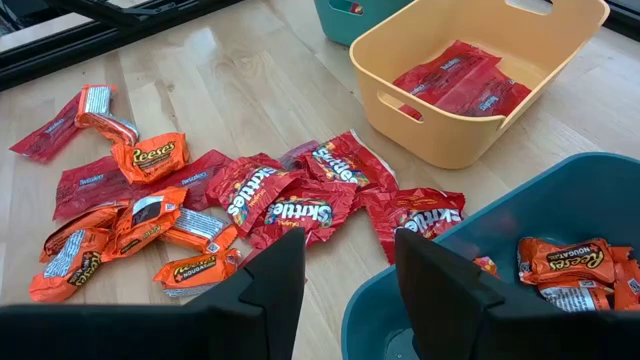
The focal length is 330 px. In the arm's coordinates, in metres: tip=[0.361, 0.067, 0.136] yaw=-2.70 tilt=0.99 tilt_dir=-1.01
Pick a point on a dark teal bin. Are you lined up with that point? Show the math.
Dark teal bin: pixel (574, 205)
Going straight down, the gripper lands at: (368, 296)
Gap right in the image ≈ 0.140 m
Gap up in the image ≈ 0.065 m
Image right, in the arm's axes = (cos(yaw), sin(yaw)) = (cos(-2.70), sin(-2.70)) = (-0.904, -0.427)
Image up, in the arm's axes = (-sin(yaw), cos(yaw)) = (0.427, -0.904)
Move = gap right × image right + gap up × image up = 0.140 × (-0.904, -0.427) + 0.065 × (0.427, -0.904) = (-0.099, -0.119) m
New position = tip + move = (0.361, 0.067) + (-0.099, -0.119) = (0.262, -0.052) m
Distance to move = √((-0.099)² + (-0.119)²) = 0.155 m
Lined up (within 0.02 m)? 0.155 ≥ 0.02, so no
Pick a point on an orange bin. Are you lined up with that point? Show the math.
Orange bin: pixel (536, 40)
Going straight down, the gripper lands at: (368, 296)
Gap right in the image ≈ 0.191 m
Gap up in the image ≈ 0.263 m
Image right, in the arm's axes = (cos(yaw), sin(yaw)) = (cos(-2.70), sin(-2.70)) = (-0.904, -0.427)
Image up, in the arm's axes = (-sin(yaw), cos(yaw)) = (0.427, -0.904)
Move = gap right × image right + gap up × image up = 0.191 × (-0.904, -0.427) + 0.263 × (0.427, -0.904) = (-0.060, -0.319) m
New position = tip + move = (0.361, 0.067) + (-0.060, -0.319) = (0.301, -0.252) m
Distance to move = √((-0.060)² + (-0.319)²) = 0.325 m
Lined up (within 0.02 m)? 0.325 ≥ 0.02, so no
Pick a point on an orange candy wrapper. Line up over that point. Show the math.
Orange candy wrapper: pixel (74, 264)
Going straight down, the gripper lands at: (368, 296)
Gap right in the image ≈ -0.239 m
Gap up in the image ≈ 0.051 m
Image right, in the arm's axes = (cos(yaw), sin(yaw)) = (cos(-2.70), sin(-2.70)) = (-0.904, -0.427)
Image up, in the arm's axes = (-sin(yaw), cos(yaw)) = (0.427, -0.904)
Move = gap right × image right + gap up × image up = -0.239 × (-0.904, -0.427) + 0.051 × (0.427, -0.904) = (0.238, 0.056) m
New position = tip + move = (0.361, 0.067) + (0.238, 0.056) = (0.599, 0.123) m
Distance to move = √(0.238² + 0.056²) = 0.244 m
Lined up before the move (within 0.02 m)? 0.244 ≥ 0.02, so no
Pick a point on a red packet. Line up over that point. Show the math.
Red packet: pixel (45, 141)
Going straight down, the gripper lands at: (368, 296)
Gap right in the image ≈ -0.365 m
Gap up in the image ≈ 0.212 m
Image right, in the arm's axes = (cos(yaw), sin(yaw)) = (cos(-2.70), sin(-2.70)) = (-0.904, -0.427)
Image up, in the arm's axes = (-sin(yaw), cos(yaw)) = (0.427, -0.904)
Move = gap right × image right + gap up × image up = -0.365 × (-0.904, -0.427) + 0.212 × (0.427, -0.904) = (0.420, -0.036) m
New position = tip + move = (0.361, 0.067) + (0.420, -0.036) = (0.781, 0.031) m
Distance to move = √(0.420² + (-0.036)²) = 0.422 m
Lined up before the move (within 0.02 m)? 0.422 ≥ 0.02, so no
